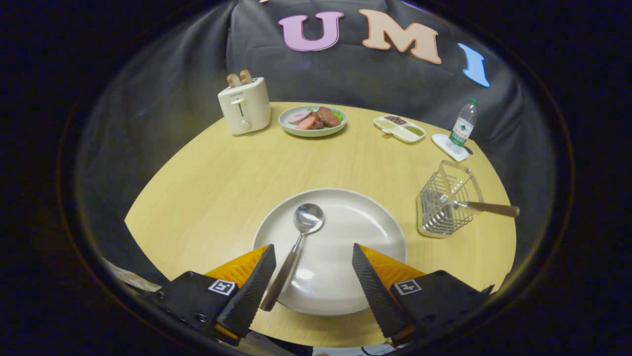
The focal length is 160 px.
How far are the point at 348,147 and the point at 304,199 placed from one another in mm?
212

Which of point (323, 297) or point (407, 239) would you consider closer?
point (323, 297)

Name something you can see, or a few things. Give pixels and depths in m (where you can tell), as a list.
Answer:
- fork (481, 207)
- wire cutlery holder (444, 208)
- spoon (296, 249): 0.202 m
- white plate (365, 222): 0.235 m

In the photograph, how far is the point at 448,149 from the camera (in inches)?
15.15

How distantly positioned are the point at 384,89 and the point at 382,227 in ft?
2.049

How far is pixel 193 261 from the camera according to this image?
18.6 cm

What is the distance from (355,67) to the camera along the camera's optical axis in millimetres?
473

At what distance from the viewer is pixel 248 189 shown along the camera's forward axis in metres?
0.296

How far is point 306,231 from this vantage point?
0.226 m

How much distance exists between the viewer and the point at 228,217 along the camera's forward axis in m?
0.250

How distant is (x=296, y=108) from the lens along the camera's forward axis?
507 mm

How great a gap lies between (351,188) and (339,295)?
21.0 centimetres

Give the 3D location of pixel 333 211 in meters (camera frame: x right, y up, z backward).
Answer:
(0.023, -0.049, -0.252)

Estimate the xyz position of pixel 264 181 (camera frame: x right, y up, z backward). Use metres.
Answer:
(-0.108, 0.006, -0.309)

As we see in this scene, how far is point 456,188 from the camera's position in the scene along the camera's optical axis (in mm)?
224

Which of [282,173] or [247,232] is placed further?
[282,173]

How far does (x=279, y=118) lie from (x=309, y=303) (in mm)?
516

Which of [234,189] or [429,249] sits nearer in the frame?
[429,249]
